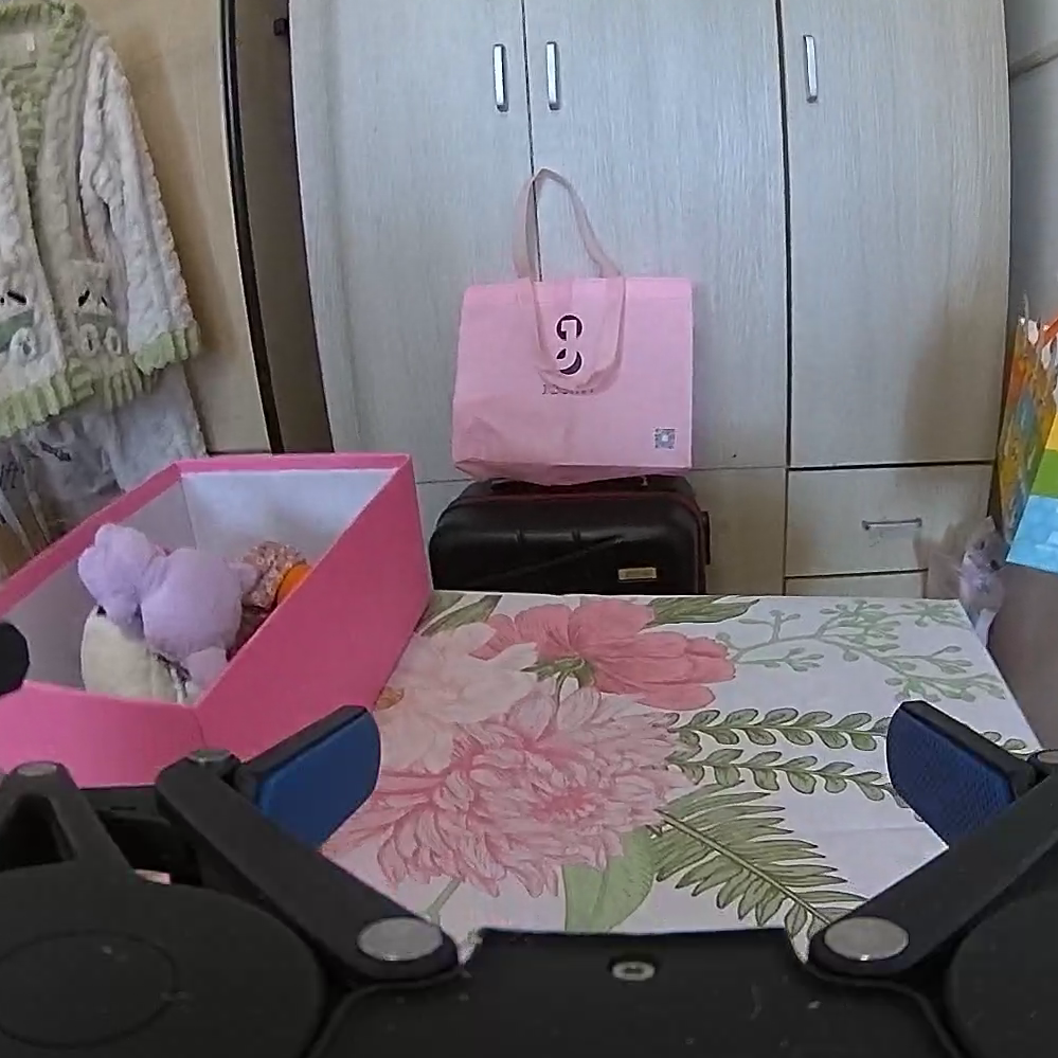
From the image, the width of the pink tote bag is estimated at 0.31 metres.
Along the camera's viewing axis, the pink tote bag is 1.01 metres out.
The distance separating the purple plush at 180,597 and the black suitcase at 639,535 is roughly 0.66 metres.
